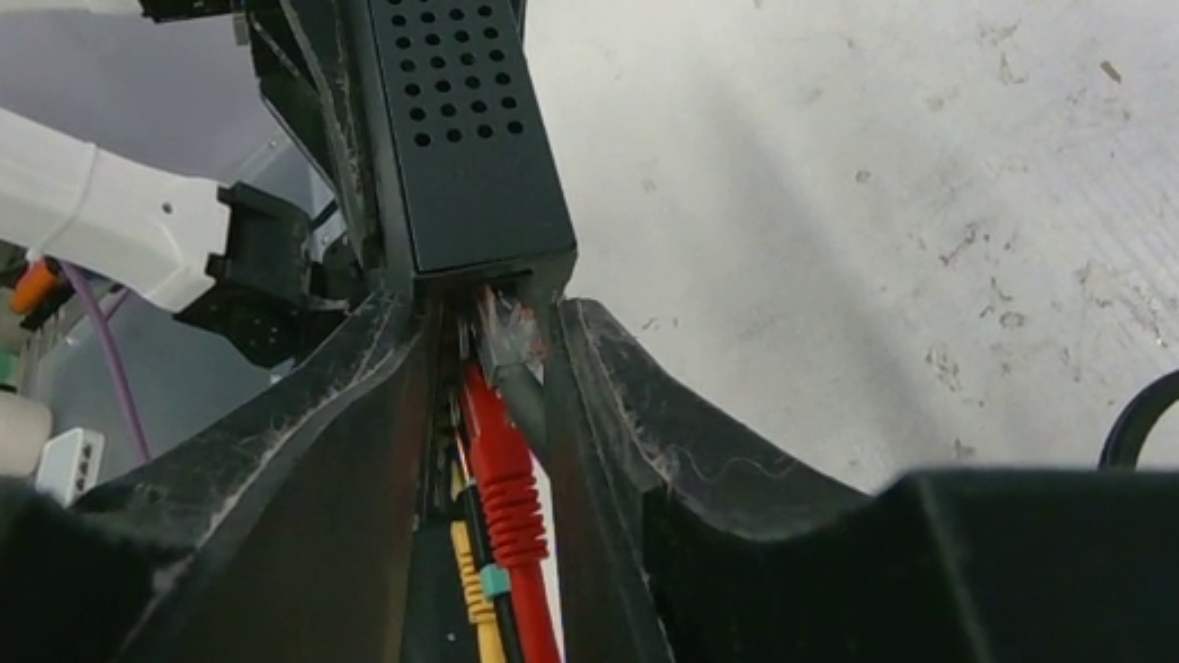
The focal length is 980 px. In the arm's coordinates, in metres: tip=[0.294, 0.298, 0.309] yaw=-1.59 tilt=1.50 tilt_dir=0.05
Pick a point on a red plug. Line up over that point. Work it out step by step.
Red plug: at (508, 506)
Where the gripper would land: (484, 314)
Error right in the picture: about -0.016 m (as if seen from straight overhead; perspective puts the point's pixel right of the landing spot)
Error up in the picture: about -0.021 m
Picture right, in the arm's axes = (cos(yaw), sin(yaw)) = (cos(-1.59), sin(-1.59)) = (-0.019, -1.000)
Picture up, in the arm's axes = (-sin(yaw), cos(yaw)) = (1.000, -0.019)
Move = error right * picture right + error up * picture up = -0.016 * (-0.019, -1.000) + (-0.021) * (1.000, -0.019) = (-0.021, 0.016) m
New position = tip + move = (0.294, 0.298) + (-0.021, 0.016) = (0.273, 0.314) m
Distance to move = sqrt((-0.021)^2 + 0.016^2) = 0.026 m
Lined up to begin with (within 0.02 m)? 0.026 >= 0.02, so no
